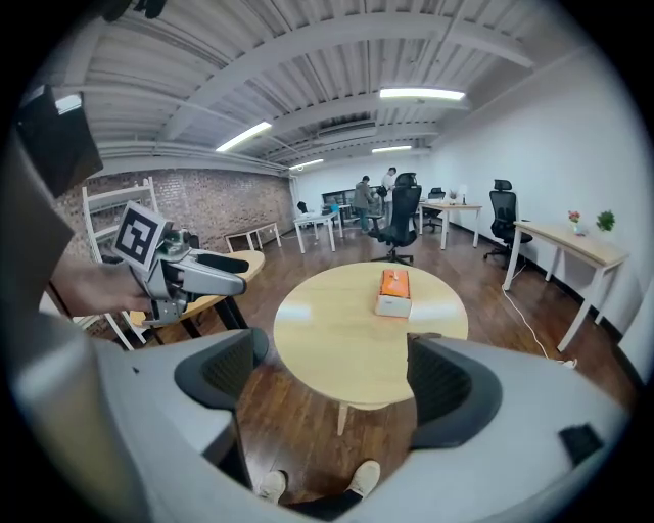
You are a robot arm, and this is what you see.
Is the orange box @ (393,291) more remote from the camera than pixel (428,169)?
No
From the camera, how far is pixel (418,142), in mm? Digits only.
4185
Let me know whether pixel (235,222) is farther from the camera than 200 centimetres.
Yes
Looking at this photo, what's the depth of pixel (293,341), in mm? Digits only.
364
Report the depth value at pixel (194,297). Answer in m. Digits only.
0.199
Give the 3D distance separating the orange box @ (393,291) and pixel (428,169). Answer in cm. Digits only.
620.0
